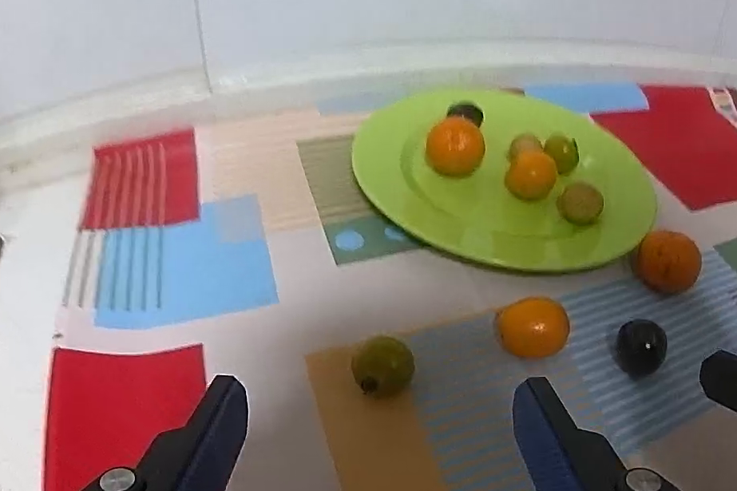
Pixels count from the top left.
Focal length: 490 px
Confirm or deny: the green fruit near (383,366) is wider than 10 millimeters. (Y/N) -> Y.
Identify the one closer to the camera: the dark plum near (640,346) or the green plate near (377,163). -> dark plum
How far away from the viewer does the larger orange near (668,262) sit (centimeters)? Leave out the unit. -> 25.0
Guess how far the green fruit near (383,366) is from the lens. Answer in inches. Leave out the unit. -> 8.2
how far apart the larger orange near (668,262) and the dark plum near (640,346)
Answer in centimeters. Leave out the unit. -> 6.7
